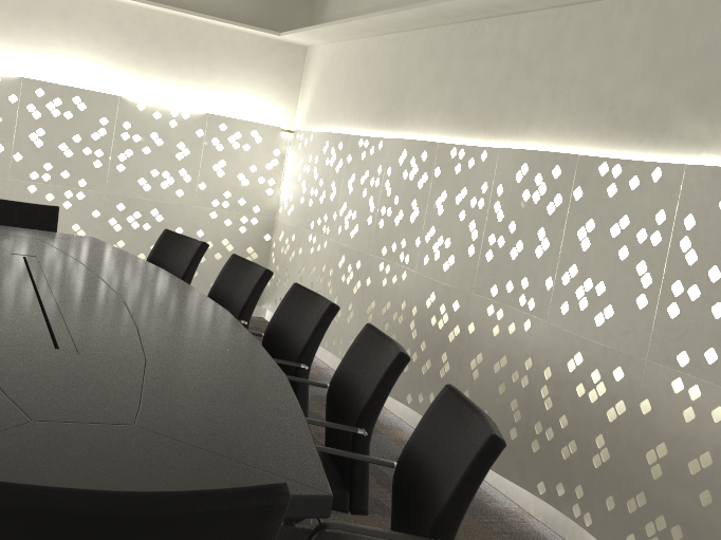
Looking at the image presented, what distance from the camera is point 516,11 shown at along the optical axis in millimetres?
4123

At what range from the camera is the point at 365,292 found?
521 centimetres

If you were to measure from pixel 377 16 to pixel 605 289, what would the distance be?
7.43ft

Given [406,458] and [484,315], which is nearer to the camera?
[406,458]

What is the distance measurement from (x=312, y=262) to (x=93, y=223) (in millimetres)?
1525

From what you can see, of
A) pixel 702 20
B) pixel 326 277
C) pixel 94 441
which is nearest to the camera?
pixel 94 441

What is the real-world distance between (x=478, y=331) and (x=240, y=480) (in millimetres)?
2553

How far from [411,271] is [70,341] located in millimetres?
2523

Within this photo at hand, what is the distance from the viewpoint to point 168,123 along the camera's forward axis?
6464 millimetres

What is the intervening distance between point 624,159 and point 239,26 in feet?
12.6

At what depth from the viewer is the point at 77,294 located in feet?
10.0

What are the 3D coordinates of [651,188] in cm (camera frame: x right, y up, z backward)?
(99, 28, -312)

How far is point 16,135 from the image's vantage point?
20.1ft

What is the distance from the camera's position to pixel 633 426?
3.05 meters

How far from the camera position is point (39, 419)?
1750 millimetres

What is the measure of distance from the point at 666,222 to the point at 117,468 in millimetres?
2074

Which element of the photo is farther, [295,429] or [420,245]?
[420,245]

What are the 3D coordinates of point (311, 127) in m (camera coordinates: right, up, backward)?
(-0.34, 1.00, -6.58)

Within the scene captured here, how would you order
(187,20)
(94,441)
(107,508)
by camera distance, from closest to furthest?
(107,508), (94,441), (187,20)

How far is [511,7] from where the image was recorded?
13.4ft

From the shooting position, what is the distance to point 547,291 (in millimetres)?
3601

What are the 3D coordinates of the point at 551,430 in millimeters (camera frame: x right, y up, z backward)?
(737, -620, -3582)

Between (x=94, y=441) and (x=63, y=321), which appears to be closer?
(x=94, y=441)
